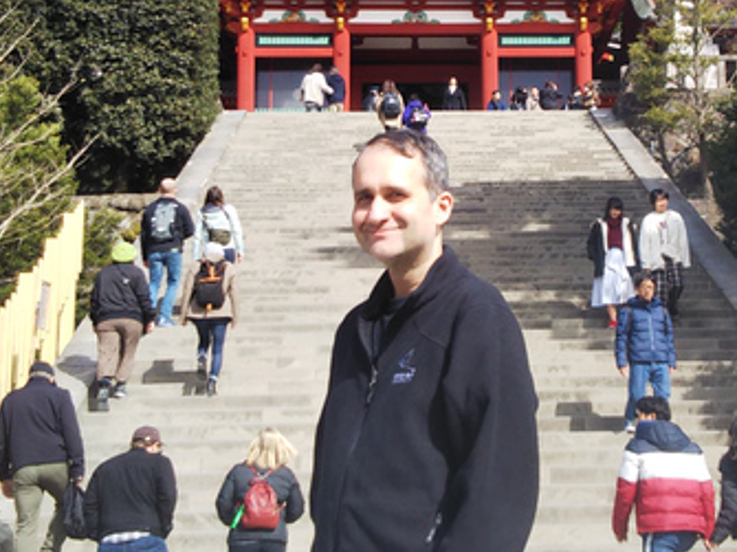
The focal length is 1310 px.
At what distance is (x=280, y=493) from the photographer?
7.09m

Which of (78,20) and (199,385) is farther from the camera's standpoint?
(78,20)

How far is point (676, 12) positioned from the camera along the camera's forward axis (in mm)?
23819

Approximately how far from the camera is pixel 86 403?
10.5 m

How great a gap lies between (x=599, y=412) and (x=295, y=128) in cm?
1040

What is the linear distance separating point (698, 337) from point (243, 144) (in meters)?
8.70

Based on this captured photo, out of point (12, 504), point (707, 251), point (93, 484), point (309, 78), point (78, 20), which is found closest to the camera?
point (93, 484)

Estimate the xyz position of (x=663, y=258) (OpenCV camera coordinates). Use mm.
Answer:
(2655, -167, 11894)

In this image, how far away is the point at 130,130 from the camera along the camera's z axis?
61.7 feet

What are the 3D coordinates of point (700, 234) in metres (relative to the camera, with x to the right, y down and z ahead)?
(3.73, -0.48, 14.80)

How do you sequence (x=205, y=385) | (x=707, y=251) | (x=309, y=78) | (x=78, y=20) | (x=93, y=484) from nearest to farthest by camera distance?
1. (x=93, y=484)
2. (x=205, y=385)
3. (x=707, y=251)
4. (x=78, y=20)
5. (x=309, y=78)

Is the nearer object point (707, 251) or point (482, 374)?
point (482, 374)

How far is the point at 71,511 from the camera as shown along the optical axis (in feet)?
24.3

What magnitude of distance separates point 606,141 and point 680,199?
3.78m

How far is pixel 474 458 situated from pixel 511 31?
25008 mm

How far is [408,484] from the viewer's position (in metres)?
2.58

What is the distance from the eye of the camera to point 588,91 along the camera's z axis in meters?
24.3

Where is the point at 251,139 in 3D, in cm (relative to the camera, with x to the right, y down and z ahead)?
(-174, -204, 1935)

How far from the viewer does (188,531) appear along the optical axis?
8727 millimetres

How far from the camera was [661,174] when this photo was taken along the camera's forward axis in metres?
17.5

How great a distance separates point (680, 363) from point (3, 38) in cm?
979

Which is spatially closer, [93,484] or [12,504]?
[93,484]

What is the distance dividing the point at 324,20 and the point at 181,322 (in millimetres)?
15716
